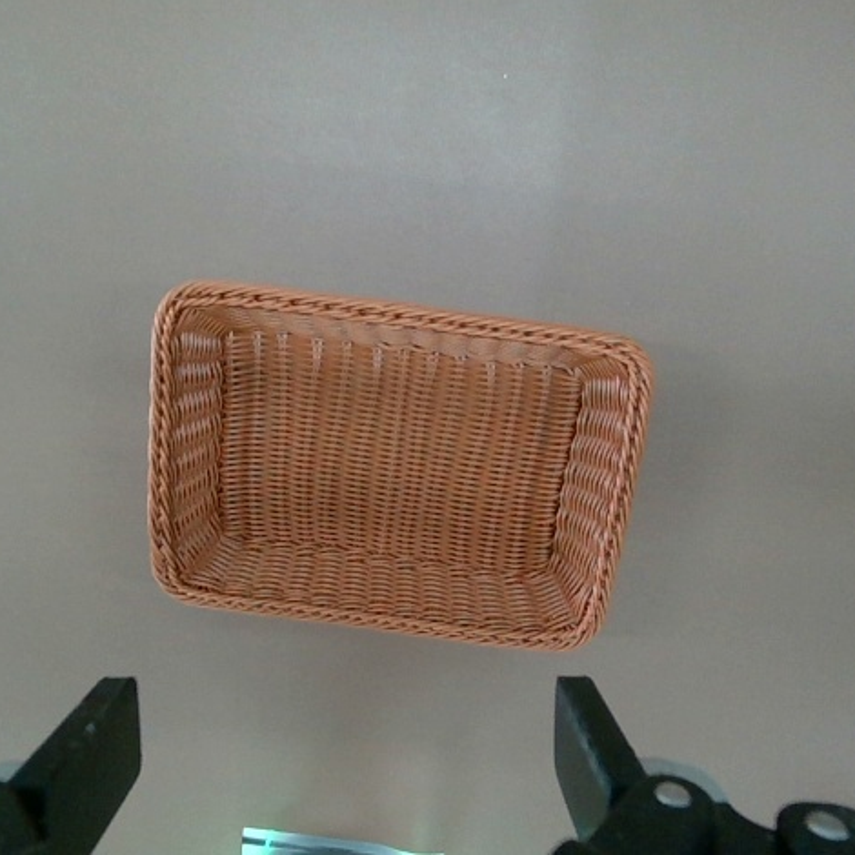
The sideways and vertical offset from the gripper's axis to the brown basket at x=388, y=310 is 0.01 metres to the right and 0.11 metres up.
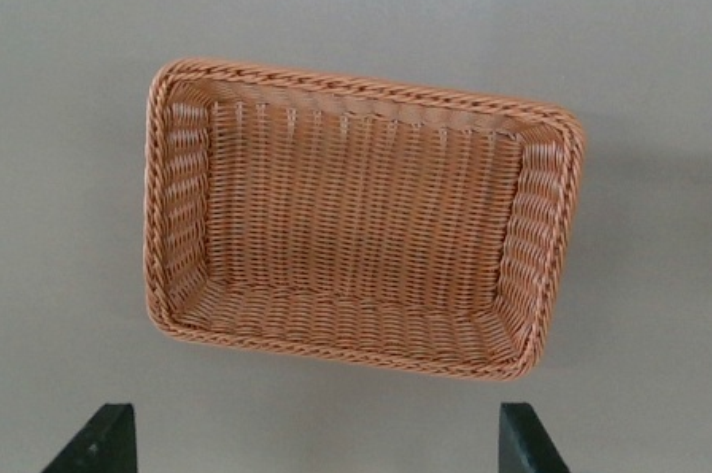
The sideways and vertical offset from the gripper's axis to the brown wicker basket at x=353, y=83 is 0.01 metres to the right and 0.11 metres up.
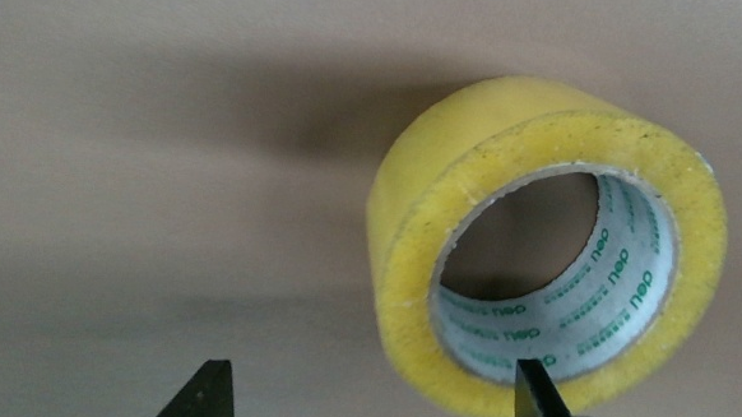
The sideways and vertical offset from the gripper's axis to the tape at x=551, y=244 is 0.07 metres to the right and 0.03 metres up.
